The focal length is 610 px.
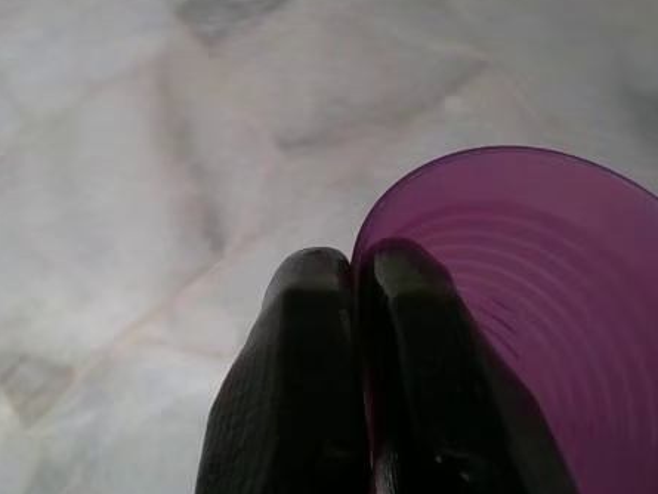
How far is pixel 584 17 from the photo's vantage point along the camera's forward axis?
793 millimetres

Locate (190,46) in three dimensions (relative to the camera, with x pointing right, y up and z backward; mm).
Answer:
(-181, 261, -773)

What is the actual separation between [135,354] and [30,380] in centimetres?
15.6

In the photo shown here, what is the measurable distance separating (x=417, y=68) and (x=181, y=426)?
1.786 feet

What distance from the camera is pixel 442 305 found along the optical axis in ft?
0.240

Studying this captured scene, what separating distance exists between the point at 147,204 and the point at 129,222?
0.033 m

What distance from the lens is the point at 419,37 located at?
777mm

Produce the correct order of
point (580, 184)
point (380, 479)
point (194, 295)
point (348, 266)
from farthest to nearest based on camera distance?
1. point (194, 295)
2. point (580, 184)
3. point (348, 266)
4. point (380, 479)

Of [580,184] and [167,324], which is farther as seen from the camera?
[167,324]

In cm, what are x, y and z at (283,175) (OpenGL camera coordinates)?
(-5.7, 8.9, -75.2)

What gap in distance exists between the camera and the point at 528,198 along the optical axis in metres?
0.126

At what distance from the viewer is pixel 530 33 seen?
0.790 m

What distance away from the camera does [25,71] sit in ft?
2.623

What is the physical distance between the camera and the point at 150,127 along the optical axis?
0.778m

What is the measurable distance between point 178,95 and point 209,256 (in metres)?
0.215

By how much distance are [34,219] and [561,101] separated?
28.24 inches

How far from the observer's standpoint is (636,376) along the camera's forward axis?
4.75 inches

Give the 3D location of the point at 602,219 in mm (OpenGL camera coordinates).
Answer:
(54, 5, -121)

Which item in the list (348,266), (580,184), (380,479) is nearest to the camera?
(380,479)

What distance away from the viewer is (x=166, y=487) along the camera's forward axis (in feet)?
2.470

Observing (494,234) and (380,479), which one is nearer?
(380,479)

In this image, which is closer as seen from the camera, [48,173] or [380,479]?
[380,479]

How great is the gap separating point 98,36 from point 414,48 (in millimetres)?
420
